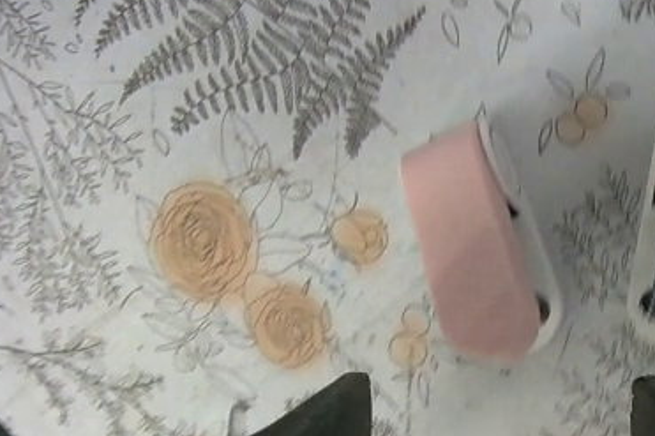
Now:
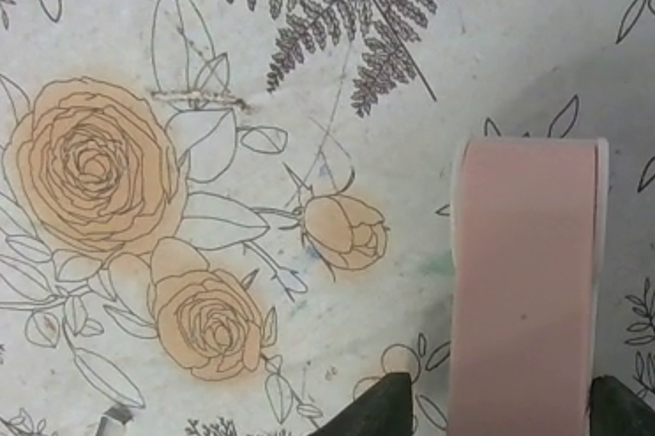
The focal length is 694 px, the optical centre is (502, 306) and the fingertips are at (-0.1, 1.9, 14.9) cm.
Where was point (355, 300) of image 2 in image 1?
[376, 282]
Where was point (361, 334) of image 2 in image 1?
[385, 304]
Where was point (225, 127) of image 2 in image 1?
[273, 190]
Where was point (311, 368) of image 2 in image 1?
[358, 338]
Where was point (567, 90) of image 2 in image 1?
[476, 100]
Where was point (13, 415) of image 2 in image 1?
[175, 427]
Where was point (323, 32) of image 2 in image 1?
[320, 113]
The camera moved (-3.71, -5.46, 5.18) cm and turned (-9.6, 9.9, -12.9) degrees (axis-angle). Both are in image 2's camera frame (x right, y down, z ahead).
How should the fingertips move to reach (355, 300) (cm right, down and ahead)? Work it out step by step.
Match in image 1: (376, 282)
Lens distortion: small
Without the rotation = (376, 282) rotated by (9.6, -9.9, 12.9) degrees = (266, 116)
Parallax in y = 116 - 300 = -184 px
Pixels from centre = 116 - 306 = -190 px
Depth = (focal length * move down - pixels from centre * move ahead) / parallax = (694 * (-5.46) - (-190) * 5.18) / (-184) = (-3789.24 - (-984.2)) / (-184) = -2805.04 / (-184) = 15.2 cm
Right of the camera = (x - centre x) * depth / focal length = (355 - 502) * 15.2 / 694 = -3.2 cm
Down from the camera = (y - centre y) * depth / focal length = (300 - 306) * 15.2 / 694 = -0.1 cm
From the fingertips = (right, down, depth) - fingertips = (-3.2, -0.1, 15.2) - (-0.1, 1.9, 14.9) = (-3.1, -2.0, 0.3) cm
Is that point where the fingertips would close? no
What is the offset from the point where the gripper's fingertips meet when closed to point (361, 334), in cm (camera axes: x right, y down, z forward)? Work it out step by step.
Match in image 1: (385, 304)
Lens distortion: small
Without the rotation = (385, 304) rotated by (9.6, -9.9, 12.9) degrees = (271, 142)
Parallax in y = 142 - 334 = -192 px
Pixels from centre = 142 - 306 = -164 px
Depth = (focal length * move down - pixels from centre * move ahead) / parallax = (694 * (-5.46) - (-164) * 5.18) / (-192) = (-3789.24 - (-849.52)) / (-192) = -2939.72 / (-192) = 15.3 cm
Right of the camera = (x - centre x) * depth / focal length = (361 - 502) * 15.3 / 694 = -3.1 cm
Down from the camera = (y - centre y) * depth / focal length = (334 - 306) * 15.3 / 694 = 0.6 cm
From the fingertips = (right, down, depth) - fingertips = (-3.1, 0.6, 15.3) - (-0.1, 1.9, 14.9) = (-3.0, -1.3, 0.4) cm
Is that point where the fingertips would close? maybe
